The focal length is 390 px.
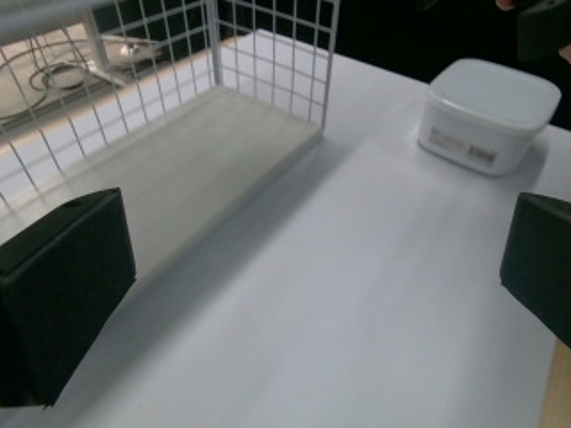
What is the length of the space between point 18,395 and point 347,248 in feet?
0.900

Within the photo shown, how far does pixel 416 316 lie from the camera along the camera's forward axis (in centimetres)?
27.9

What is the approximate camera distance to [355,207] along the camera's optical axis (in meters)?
0.355

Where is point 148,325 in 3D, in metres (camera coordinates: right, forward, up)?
(-0.093, 0.266, -0.076)

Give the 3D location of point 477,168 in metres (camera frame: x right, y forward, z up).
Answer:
(0.199, 0.397, 0.047)

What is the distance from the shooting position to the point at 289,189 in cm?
36.7

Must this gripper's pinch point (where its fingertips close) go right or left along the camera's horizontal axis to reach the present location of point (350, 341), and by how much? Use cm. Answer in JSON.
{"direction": "right", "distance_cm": 3.3}

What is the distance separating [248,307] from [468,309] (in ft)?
0.532

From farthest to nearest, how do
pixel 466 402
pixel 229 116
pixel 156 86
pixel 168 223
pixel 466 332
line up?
pixel 156 86 > pixel 229 116 > pixel 168 223 > pixel 466 332 > pixel 466 402

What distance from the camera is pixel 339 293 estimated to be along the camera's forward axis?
0.290m

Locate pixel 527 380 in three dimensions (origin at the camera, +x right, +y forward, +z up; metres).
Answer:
(0.158, 0.249, -0.109)

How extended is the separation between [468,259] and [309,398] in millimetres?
177

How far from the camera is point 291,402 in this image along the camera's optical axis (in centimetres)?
23.4

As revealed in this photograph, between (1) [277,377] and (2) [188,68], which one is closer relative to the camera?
(1) [277,377]

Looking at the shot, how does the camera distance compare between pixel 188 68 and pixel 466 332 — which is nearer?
pixel 466 332

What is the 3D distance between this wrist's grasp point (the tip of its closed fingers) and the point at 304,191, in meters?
0.256

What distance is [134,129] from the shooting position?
0.402 meters

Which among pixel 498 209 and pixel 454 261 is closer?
pixel 454 261

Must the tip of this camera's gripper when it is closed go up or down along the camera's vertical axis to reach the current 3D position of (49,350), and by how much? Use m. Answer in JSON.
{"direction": "down", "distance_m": 0.021}

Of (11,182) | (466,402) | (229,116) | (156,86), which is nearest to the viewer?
(466,402)

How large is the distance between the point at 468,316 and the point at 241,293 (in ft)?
0.548

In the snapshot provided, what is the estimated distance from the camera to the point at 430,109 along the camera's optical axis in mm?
387

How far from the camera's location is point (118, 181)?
0.345 metres

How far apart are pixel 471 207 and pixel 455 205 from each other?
1.5 centimetres

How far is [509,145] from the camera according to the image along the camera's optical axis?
36.4cm

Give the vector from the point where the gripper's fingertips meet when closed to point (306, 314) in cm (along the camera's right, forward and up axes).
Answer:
(0.3, 16.4, -7.0)

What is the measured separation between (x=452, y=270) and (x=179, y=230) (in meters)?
0.220
